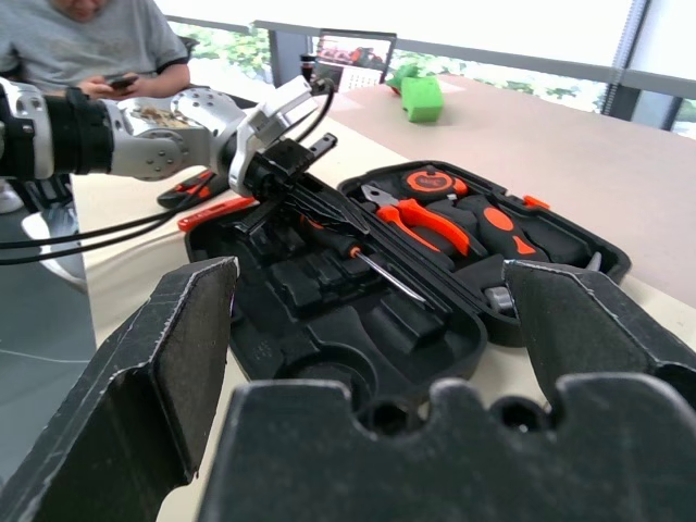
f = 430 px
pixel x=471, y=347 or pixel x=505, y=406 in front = pixel x=505, y=406
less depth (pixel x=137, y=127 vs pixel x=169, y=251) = pixel x=137, y=127
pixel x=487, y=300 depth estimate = 11.4 inches
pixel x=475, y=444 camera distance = 1.6 inches
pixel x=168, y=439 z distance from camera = 2.6 inches
